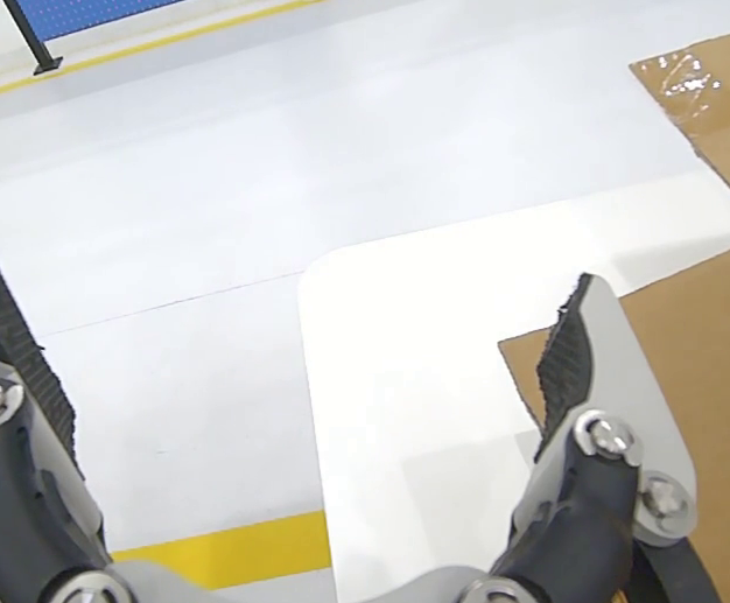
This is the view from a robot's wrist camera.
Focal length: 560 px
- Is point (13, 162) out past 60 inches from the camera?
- yes
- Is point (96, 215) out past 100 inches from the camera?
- no
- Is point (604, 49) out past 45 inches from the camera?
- yes
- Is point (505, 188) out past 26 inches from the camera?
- yes
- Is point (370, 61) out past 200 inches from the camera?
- no
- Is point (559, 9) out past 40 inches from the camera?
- yes
